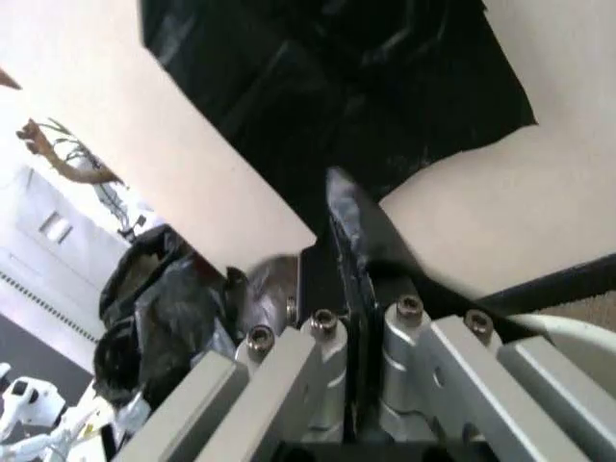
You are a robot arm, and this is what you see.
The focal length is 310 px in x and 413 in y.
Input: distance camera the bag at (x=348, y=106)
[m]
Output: Approximately 0.400 m
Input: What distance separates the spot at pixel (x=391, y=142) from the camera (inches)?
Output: Approximately 16.4 in
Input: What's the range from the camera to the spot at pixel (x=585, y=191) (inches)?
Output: Approximately 15.9 in
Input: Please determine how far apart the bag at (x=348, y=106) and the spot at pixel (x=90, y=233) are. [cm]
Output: Approximately 123.1 cm
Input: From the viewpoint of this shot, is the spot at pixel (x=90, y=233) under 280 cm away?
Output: Yep
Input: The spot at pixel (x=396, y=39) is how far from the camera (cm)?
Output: Approximately 32.5 cm
